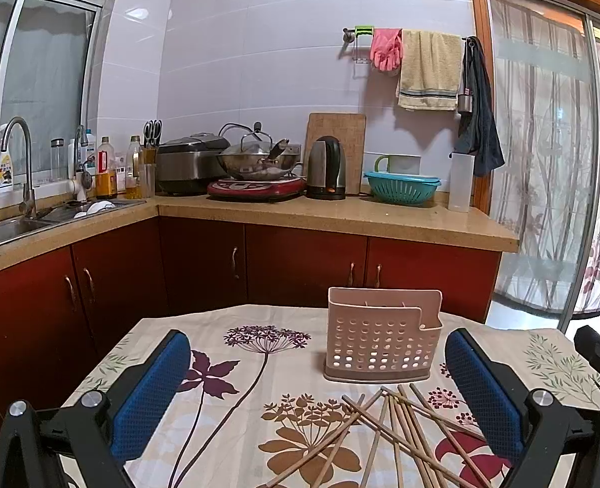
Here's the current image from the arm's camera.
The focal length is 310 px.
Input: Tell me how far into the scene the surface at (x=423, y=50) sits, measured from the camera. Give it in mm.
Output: Depth: 984 millimetres.
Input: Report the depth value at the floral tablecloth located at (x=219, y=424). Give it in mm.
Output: The camera is 366 millimetres from the floral tablecloth located at (x=219, y=424).
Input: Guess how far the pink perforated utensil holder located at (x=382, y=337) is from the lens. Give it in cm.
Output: Maybe 43.6 centimetres.
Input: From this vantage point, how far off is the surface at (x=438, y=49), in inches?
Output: About 38.1 inches.
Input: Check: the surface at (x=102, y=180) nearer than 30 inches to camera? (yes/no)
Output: no
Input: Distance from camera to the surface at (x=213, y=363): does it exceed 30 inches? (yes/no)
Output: no
